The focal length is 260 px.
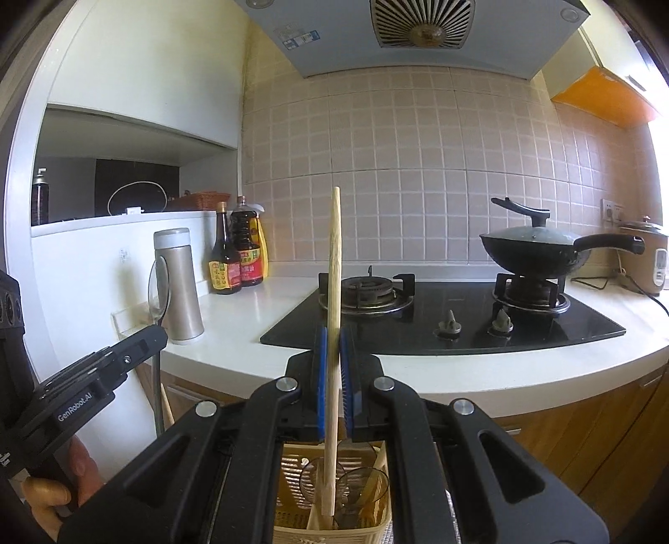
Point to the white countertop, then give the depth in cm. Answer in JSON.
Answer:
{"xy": [251, 318], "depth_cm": 52.2}

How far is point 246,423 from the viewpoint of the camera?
0.198 ft

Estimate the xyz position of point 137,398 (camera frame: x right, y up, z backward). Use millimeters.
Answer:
(-478, -307, -435)

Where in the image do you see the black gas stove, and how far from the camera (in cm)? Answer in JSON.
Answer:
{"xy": [418, 327], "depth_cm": 43.8}

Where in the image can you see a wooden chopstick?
[335, 259]

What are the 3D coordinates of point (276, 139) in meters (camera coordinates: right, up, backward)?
(-0.213, 0.493, -0.848)

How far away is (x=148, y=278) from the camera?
517 mm

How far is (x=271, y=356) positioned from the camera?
367 mm

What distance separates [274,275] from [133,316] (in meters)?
0.55

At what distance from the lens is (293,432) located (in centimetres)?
6.6

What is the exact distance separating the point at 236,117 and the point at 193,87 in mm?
263

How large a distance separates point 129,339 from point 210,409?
117mm

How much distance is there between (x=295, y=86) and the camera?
2.581ft

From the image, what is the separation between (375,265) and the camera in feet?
2.77

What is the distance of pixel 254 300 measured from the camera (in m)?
0.65

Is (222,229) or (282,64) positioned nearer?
(222,229)

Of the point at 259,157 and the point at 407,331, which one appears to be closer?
the point at 407,331

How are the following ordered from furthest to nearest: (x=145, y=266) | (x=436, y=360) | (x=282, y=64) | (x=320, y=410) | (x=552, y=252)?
(x=282, y=64)
(x=145, y=266)
(x=552, y=252)
(x=436, y=360)
(x=320, y=410)

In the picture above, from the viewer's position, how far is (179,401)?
0.41 metres

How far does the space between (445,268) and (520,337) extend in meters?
0.46
